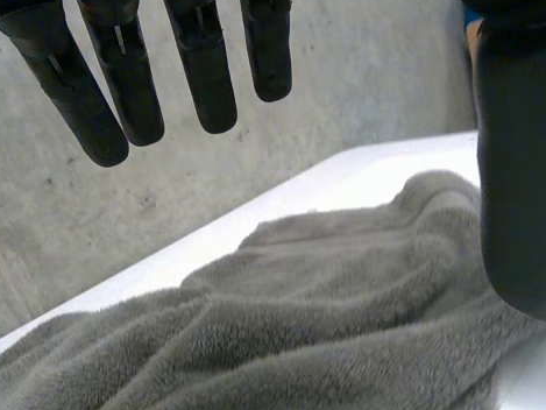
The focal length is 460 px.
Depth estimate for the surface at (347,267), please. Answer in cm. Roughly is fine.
It's roughly 37 cm from the lens.
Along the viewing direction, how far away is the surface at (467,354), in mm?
210 mm from the camera.
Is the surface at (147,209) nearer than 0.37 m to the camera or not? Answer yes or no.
No.
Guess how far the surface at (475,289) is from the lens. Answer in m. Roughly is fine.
The surface at (475,289) sits about 0.27 m away.
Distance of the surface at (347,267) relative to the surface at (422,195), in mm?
Looks like 106 mm.
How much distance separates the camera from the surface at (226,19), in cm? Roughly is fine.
The depth is 77 cm.
